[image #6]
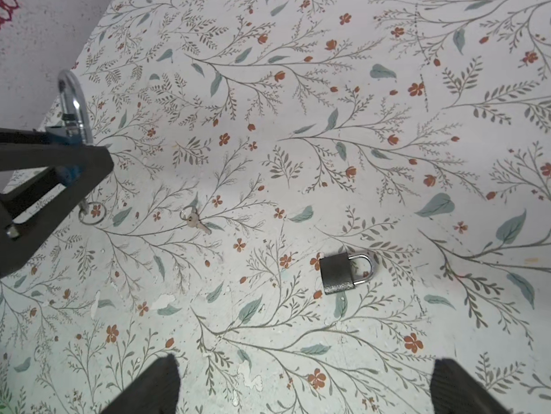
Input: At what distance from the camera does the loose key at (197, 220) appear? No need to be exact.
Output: about 37 centimeters
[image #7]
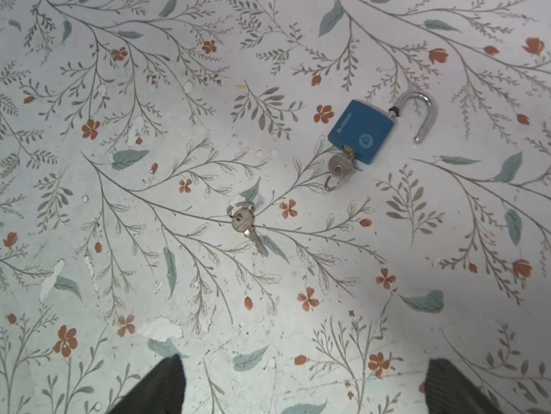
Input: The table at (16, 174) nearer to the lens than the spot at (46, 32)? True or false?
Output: true
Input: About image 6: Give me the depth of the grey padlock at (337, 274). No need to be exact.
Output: about 27 centimeters
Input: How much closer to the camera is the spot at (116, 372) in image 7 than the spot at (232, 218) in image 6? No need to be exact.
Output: 13 centimeters
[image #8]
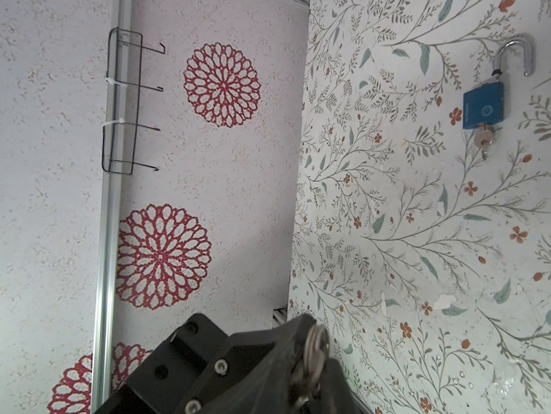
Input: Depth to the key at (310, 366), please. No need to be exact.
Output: about 10 centimeters
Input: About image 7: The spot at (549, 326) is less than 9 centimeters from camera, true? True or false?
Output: false
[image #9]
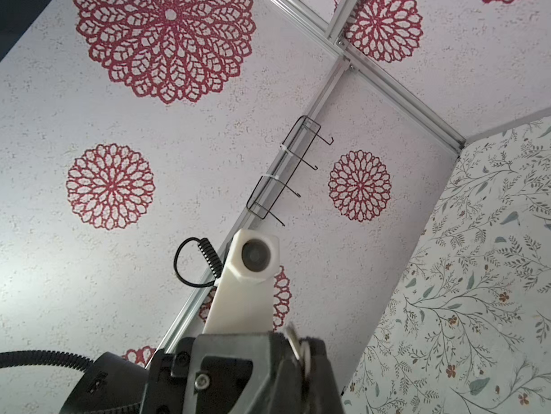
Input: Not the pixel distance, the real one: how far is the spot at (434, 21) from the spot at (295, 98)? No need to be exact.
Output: about 33 centimeters
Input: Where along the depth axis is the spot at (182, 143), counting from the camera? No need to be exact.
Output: about 70 centimeters
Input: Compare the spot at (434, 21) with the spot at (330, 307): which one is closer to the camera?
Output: the spot at (434, 21)
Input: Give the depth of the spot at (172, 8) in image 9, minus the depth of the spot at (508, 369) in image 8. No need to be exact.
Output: 46 centimeters
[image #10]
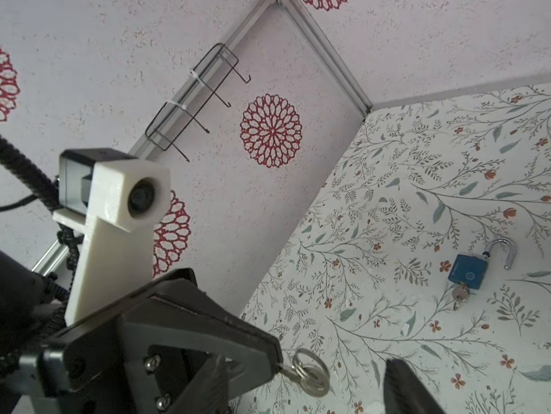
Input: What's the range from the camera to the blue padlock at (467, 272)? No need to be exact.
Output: about 36 centimeters
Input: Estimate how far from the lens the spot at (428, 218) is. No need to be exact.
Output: about 46 centimeters
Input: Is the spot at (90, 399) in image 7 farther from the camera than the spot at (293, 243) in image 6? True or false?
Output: false
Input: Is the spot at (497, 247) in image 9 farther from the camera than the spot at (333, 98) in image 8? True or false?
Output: false
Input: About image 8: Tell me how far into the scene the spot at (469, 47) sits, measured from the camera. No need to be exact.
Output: about 30 centimeters
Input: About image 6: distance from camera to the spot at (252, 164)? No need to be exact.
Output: about 37 centimeters
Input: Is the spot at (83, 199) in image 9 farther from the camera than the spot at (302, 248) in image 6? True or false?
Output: true
